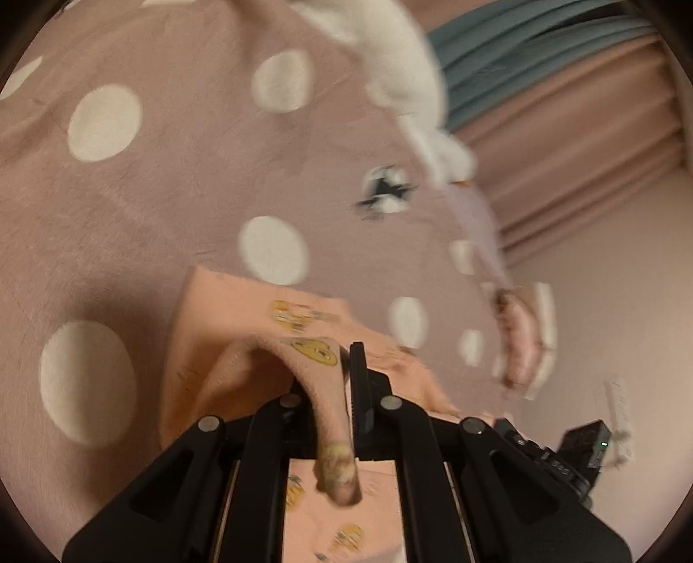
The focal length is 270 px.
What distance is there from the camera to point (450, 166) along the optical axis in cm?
64.7

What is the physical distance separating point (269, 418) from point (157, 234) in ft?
0.46

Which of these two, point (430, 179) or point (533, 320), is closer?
point (430, 179)

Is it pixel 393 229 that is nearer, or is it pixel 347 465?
pixel 347 465

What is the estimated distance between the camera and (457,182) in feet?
2.45

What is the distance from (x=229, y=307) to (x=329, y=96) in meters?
0.24

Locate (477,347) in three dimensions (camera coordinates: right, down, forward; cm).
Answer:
(23.2, 11.1, 42.6)

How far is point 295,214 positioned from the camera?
23.8 cm

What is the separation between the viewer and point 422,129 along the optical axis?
1.424 feet

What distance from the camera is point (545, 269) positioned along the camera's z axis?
115.6 cm

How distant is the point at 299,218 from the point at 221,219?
0.08m

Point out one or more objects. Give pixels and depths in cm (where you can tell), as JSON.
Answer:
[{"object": "pink dotted blanket", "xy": [130, 195], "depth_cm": 12.7}, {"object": "peach garment", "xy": [225, 338]}]

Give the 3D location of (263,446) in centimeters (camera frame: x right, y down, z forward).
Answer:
(-2.3, 4.4, 6.1)

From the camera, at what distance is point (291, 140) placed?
0.23 metres

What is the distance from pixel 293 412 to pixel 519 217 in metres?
1.38

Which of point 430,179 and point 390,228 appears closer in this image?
point 390,228

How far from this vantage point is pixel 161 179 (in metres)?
0.15

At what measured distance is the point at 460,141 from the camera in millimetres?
873
